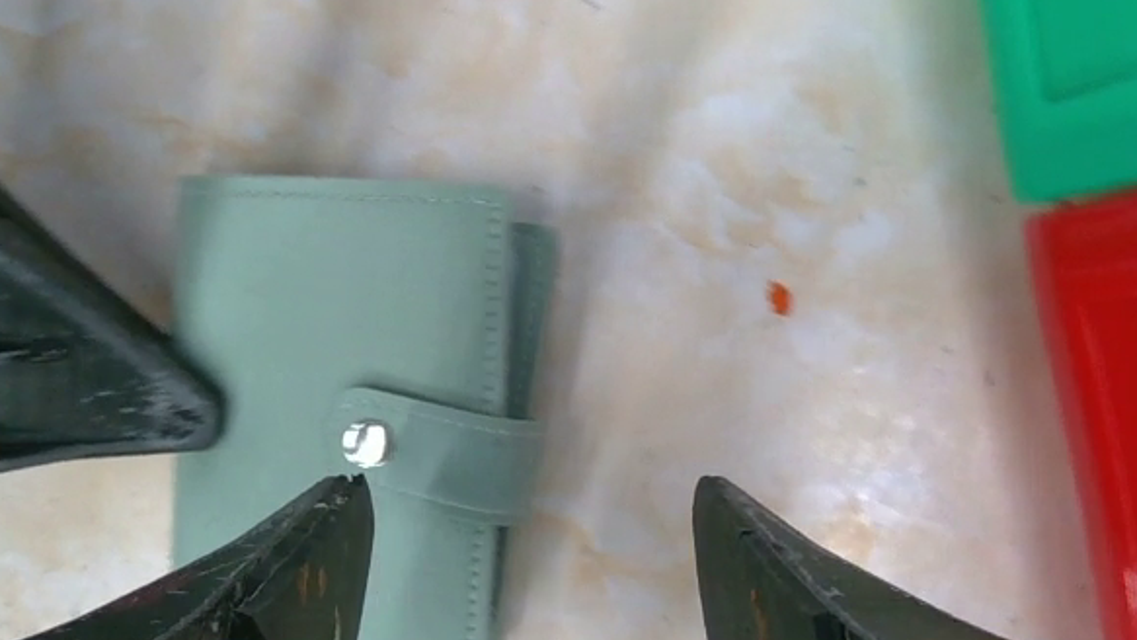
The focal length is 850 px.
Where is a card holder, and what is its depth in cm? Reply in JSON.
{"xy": [361, 285], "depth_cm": 17.1}
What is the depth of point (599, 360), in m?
0.183
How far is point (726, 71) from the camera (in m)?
0.173
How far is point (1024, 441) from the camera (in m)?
0.172
